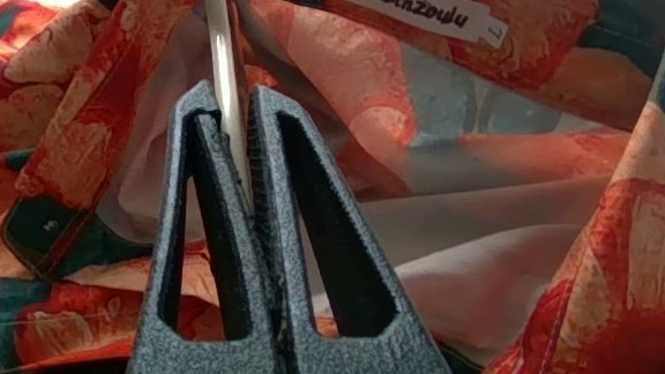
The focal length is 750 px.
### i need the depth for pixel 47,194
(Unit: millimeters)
Roughly 255 millimeters.

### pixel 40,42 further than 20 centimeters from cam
yes

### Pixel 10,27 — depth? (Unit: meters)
Roughly 0.384 meters from the viewpoint.

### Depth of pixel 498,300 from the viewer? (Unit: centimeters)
It's roughly 26.1 centimeters from the lens.

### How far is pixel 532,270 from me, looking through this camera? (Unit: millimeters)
About 263 millimeters.

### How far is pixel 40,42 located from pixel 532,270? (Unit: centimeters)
It's about 22.2 centimeters.

